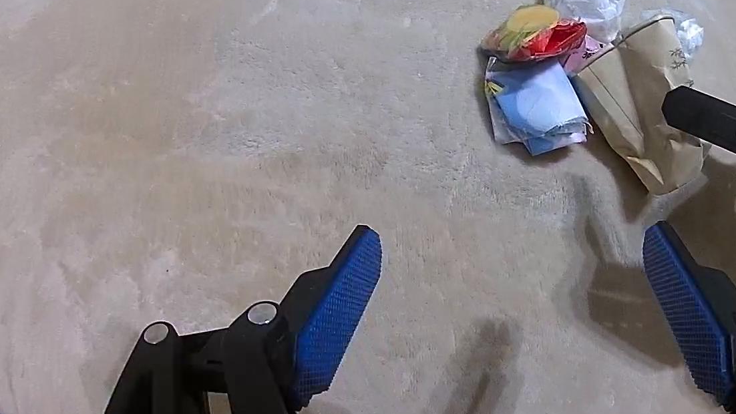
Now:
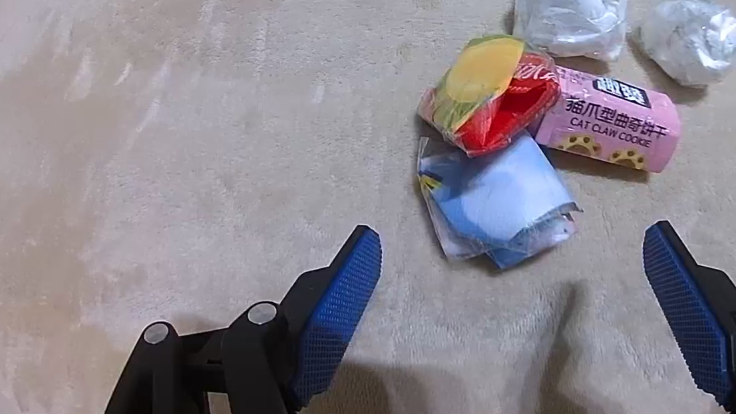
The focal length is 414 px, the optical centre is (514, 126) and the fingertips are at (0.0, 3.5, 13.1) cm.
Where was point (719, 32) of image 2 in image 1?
[686, 33]
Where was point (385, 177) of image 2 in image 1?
[454, 82]
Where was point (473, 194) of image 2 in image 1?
[527, 93]
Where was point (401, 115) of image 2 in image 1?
[466, 47]
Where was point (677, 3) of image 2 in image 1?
[657, 11]
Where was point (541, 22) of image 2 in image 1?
[565, 5]
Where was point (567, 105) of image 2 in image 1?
[584, 54]
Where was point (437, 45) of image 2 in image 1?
[490, 9]
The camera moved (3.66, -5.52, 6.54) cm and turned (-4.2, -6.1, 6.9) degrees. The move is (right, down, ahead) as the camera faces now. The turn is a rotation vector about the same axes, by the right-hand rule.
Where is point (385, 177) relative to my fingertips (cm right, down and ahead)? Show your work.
In image 1: (454, 82)
Lens distortion: small
Corrected for the turn = (454, 82) rotated by (4.2, 6.1, -6.9) degrees = (491, 57)
Shift in y = 57 - 177 = -120 px
Pixels from centre = 57 - 126 = -69 px
Depth = (focal length * move down - pixels from centre * move ahead) / shift = (414 * (-5.52) - (-69) * 6.54) / (-120) = (-2285.28 - (-451.26)) / (-120) = -1834.02 / (-120) = 15.3 cm
Right of the camera ~ -5.0 cm
Down from the camera ~ 2.0 cm
From the fingertips = (right, down, depth) - fingertips = (-5.0, 2.0, 15.3) - (0.0, 3.5, 13.1) = (-5.0, -1.5, 2.2) cm
If I closed now, would that point be between the fingertips? no
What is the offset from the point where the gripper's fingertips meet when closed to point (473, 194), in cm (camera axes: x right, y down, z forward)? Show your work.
In image 1: (527, 93)
Lens distortion: small
Corrected for the turn = (527, 93) rotated by (4.2, 6.1, -6.9) degrees = (566, 58)
Shift in y = 58 - 194 = -136 px
Pixels from centre = 58 - 126 = -68 px
Depth = (focal length * move down - pixels from centre * move ahead) / shift = (414 * (-5.52) - (-68) * 6.54) / (-136) = (-2285.28 - (-444.72)) / (-136) = -1840.56 / (-136) = 13.5 cm
Right of the camera = (x - centre x) * depth / focal length = (473 - 514) * 13.5 / 414 = -1.3 cm
Down from the camera = (y - centre y) * depth / focal length = (194 - 126) * 13.5 / 414 = 2.2 cm
From the fingertips = (right, down, depth) - fingertips = (-1.3, 2.2, 13.5) - (0.0, 3.5, 13.1) = (-1.3, -1.3, 0.4) cm
If I closed now, would that point be between the fingertips? maybe
